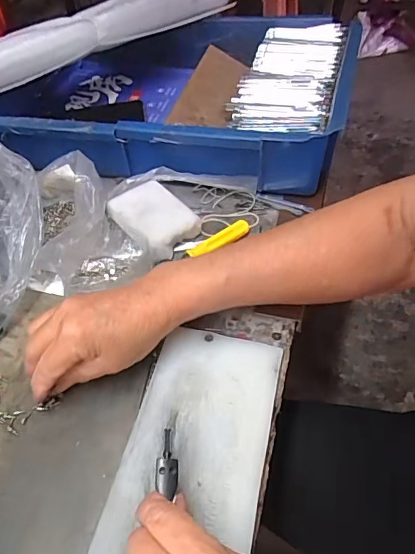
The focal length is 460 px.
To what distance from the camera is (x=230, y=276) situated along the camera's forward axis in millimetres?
330

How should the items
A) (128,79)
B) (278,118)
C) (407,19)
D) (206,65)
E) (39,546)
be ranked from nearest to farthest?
(39,546)
(278,118)
(206,65)
(128,79)
(407,19)

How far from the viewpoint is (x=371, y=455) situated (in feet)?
1.183

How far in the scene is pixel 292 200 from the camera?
0.483 metres

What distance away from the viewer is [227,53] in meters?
0.639

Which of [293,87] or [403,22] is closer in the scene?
[293,87]

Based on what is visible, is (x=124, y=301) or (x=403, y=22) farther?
(x=403, y=22)

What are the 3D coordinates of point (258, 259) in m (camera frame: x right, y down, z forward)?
(0.036, -0.012, 0.337)

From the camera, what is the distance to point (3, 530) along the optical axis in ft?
0.945

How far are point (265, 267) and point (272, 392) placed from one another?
0.092 m

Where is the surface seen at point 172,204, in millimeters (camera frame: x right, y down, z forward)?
(-36, -73, 462)

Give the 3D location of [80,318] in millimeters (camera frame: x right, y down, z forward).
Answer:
(-88, 29, 310)

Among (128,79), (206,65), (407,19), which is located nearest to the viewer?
(206,65)

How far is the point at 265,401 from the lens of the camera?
0.335 metres

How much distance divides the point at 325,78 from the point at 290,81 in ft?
0.124

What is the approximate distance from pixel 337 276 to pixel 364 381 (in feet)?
2.519

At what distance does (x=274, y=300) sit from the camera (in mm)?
358

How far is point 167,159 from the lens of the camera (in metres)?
0.474

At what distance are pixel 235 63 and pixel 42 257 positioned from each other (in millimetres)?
401

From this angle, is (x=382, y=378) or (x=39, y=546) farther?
(x=382, y=378)

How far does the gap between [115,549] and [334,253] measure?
0.785ft

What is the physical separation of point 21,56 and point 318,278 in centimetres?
42.5

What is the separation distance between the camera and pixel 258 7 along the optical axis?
1.497 metres
